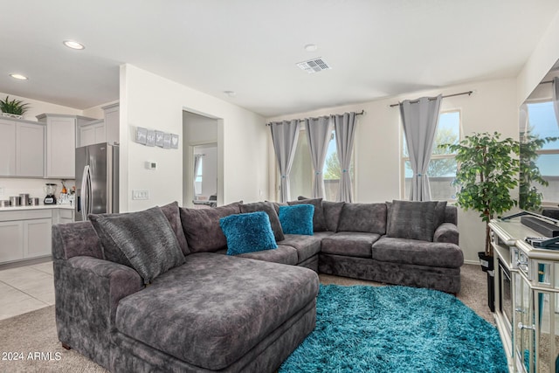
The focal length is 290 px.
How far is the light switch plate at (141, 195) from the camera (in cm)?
356.1
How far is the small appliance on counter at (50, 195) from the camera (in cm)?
501.2
